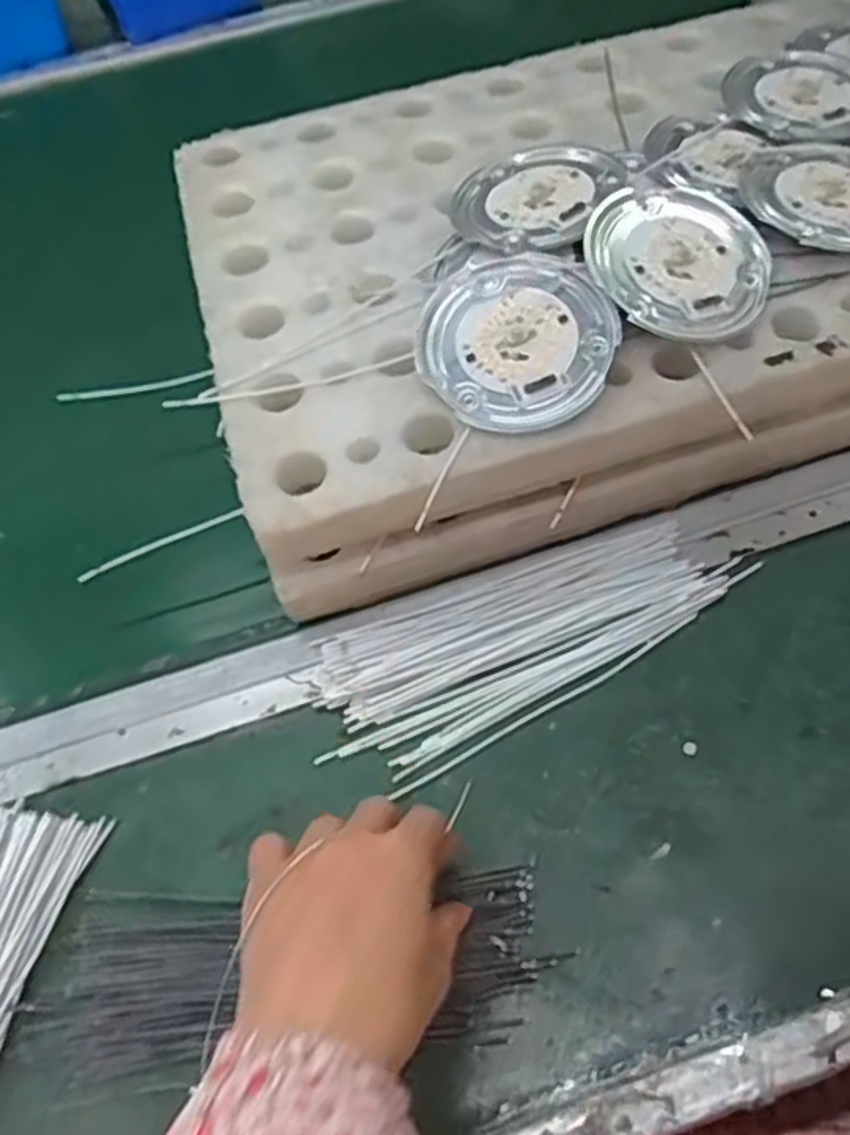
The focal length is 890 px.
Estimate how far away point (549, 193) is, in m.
0.523
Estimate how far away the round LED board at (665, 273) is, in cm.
49.5
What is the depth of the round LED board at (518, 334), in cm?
47.1
